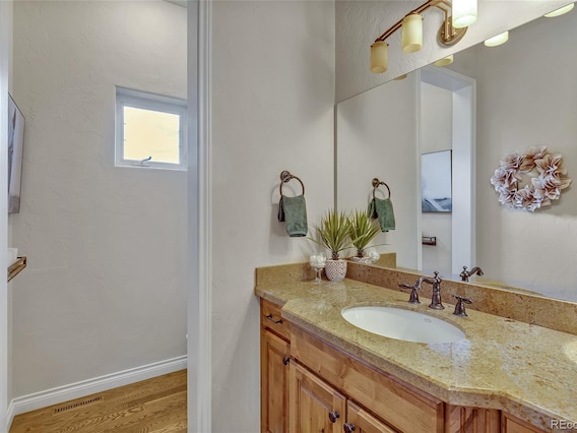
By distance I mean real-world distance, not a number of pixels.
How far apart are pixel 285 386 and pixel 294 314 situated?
45cm

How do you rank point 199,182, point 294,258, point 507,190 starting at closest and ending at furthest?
point 507,190 → point 199,182 → point 294,258

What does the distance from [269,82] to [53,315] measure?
1.97m

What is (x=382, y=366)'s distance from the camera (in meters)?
0.79

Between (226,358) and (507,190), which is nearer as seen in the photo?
(507,190)

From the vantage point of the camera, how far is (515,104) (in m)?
1.08

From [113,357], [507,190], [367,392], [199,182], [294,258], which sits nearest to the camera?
[367,392]

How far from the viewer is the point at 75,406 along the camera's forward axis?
196 cm

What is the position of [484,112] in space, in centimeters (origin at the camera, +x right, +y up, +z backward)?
(75, 40, -117)

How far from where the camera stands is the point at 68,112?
1.98 metres

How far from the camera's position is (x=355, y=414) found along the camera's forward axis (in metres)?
0.90

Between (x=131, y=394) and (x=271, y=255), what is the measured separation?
1484 mm

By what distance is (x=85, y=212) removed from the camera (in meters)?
2.05

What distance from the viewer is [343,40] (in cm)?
174

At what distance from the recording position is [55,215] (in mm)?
1944

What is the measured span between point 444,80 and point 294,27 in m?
0.86

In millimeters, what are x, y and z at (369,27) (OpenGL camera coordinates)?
(425, 992, -1601)

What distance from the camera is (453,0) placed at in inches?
44.3

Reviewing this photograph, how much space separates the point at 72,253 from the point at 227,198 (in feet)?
4.20

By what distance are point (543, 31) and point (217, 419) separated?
2.04 m

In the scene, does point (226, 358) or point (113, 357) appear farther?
point (113, 357)

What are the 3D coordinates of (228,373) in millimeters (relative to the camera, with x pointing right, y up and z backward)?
(-295, -768, -1496)

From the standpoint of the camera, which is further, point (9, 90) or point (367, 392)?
point (9, 90)
